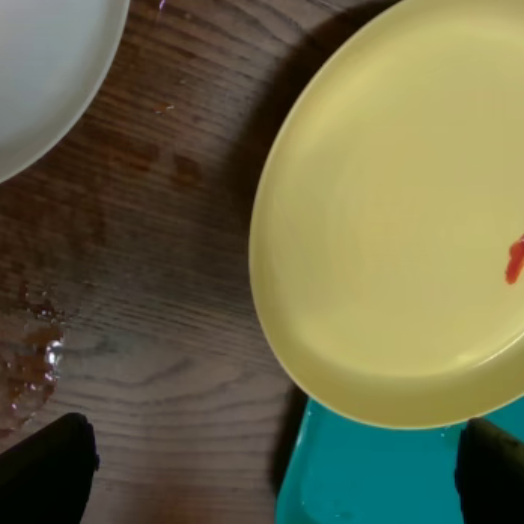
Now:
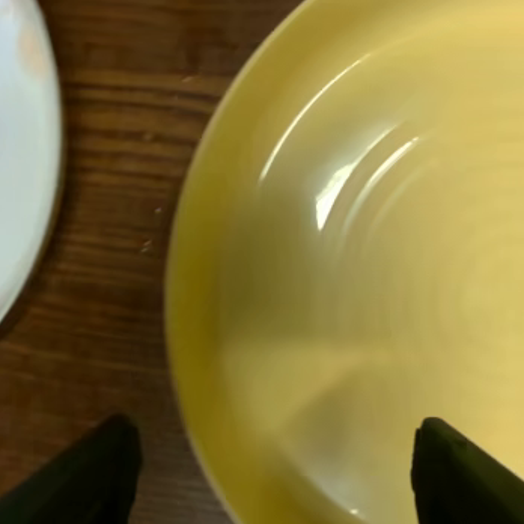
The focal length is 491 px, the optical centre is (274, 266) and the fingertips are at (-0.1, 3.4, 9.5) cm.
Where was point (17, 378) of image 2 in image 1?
[31, 198]
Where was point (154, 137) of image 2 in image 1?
[192, 18]
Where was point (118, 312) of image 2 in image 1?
[132, 160]
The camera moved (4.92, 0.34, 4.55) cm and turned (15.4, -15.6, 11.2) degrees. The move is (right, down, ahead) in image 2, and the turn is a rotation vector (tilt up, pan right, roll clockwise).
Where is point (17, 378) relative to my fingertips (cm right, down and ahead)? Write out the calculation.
In image 1: (31, 198)
Lens distortion: small
With the camera's turn undone = (31, 198) rotated by (-15.4, 15.6, -11.2) degrees = (184, 363)
Disparity in x = 184 - 17 = 167 px
Pixels from centre = 184 - 274 = -90 px
Depth = (focal length * move right - pixels from centre * move ahead) / disparity = (491 * 4.92 - (-90) * 4.55) / 167 = (2415.72 - (-409.5)) / 167 = 2825.22 / 167 = 16.9 cm
Right of the camera ~ -9.0 cm
Down from the camera ~ 3.9 cm
Offset = (right, down, depth) - fingertips = (-9.0, 3.9, 16.9) - (-0.1, 3.4, 9.5) = (-8.9, 0.5, 7.4) cm
Between the fingers? no
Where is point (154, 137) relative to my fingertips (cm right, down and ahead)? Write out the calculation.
In image 1: (192, 18)
Lens distortion: small
With the camera's turn undone = (192, 18) rotated by (-15.4, 15.6, -11.2) degrees = (298, 175)
Disparity in x = 298 - 154 = 144 px
Pixels from centre = 298 - 274 = 24 px
Depth = (focal length * move right - pixels from centre * move ahead) / disparity = (491 * 4.92 - 24 * 4.55) / 144 = (2415.72 - 109.2) / 144 = 2306.52 / 144 = 16.0 cm
Right of the camera = (x - centre x) * depth / focal length = (154 - 274) * 16.0 / 491 = -3.9 cm
Down from the camera = (y - centre y) * depth / focal length = (137 - 266) * 16.0 / 491 = -4.2 cm
Offset = (right, down, depth) - fingertips = (-3.9, -4.2, 16.0) - (-0.1, 3.4, 9.5) = (-3.8, -7.6, 6.5) cm
Between the fingers? no
